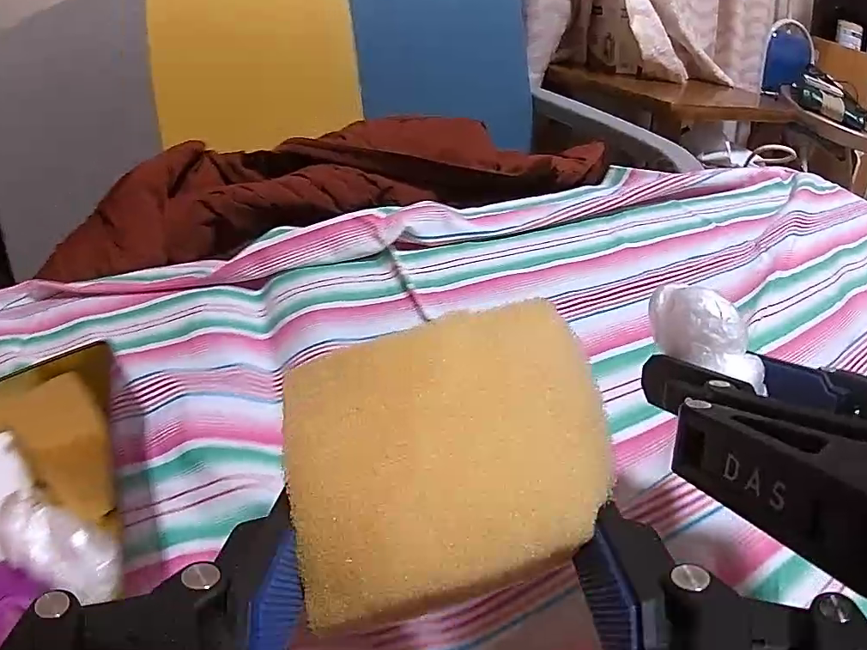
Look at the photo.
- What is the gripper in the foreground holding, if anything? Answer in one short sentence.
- It is holding a yellow sponge-like block between its jaws.
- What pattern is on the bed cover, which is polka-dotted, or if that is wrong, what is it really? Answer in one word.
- Striped
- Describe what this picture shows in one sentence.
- A gripper holds a yellow foam block above a striped bed cover, with a crumpled reddish-brown garment or quilt behind it and a wooden table in the background.
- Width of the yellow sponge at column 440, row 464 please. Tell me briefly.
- Measured across, the yellow sponge at column 440, row 464 comes to 6.5 cm.
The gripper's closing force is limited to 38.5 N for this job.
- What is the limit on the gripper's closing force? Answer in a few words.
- 38.5 N
